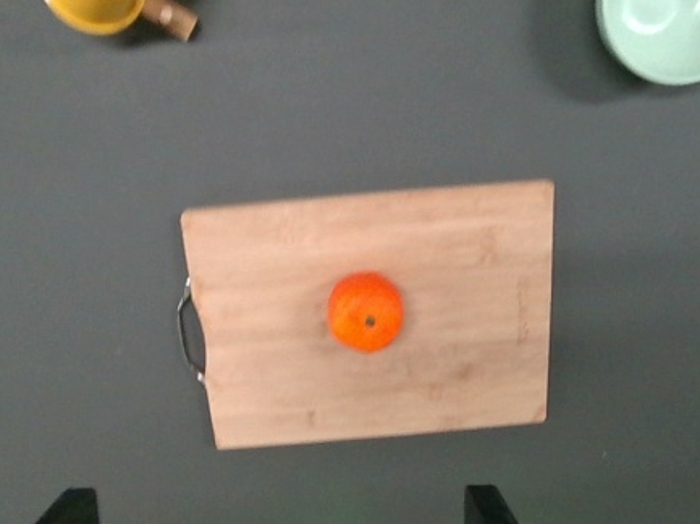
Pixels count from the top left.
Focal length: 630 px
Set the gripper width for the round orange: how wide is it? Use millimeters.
roughly 64 mm
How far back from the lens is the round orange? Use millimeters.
It's about 519 mm away.
